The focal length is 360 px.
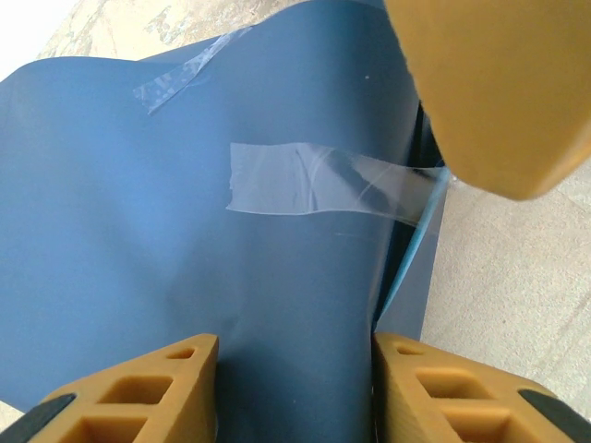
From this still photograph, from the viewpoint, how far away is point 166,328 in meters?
0.10

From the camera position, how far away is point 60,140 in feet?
0.47

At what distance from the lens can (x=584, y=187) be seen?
130mm

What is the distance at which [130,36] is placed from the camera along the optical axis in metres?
0.33

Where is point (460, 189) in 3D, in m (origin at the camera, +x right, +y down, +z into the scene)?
(0.071, -0.012, 0.150)

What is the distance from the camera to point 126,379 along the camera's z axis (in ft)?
0.23

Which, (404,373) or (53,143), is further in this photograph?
(53,143)

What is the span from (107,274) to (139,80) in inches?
2.85

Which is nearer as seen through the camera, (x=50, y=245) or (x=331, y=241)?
(x=331, y=241)

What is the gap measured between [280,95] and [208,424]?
0.273 ft

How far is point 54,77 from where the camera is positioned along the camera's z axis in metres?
0.15

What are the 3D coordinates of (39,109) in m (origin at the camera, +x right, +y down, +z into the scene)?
(-0.109, -0.048, 0.154)

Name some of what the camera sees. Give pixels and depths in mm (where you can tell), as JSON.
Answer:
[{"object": "paper", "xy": [184, 231], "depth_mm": 107}, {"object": "clear tape strip", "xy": [319, 182]}]

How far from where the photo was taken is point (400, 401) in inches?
2.54

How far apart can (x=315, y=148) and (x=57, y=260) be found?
103mm

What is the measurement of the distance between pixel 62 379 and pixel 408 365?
0.11 metres

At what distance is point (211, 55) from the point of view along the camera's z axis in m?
0.12

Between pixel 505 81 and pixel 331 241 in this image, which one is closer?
pixel 505 81
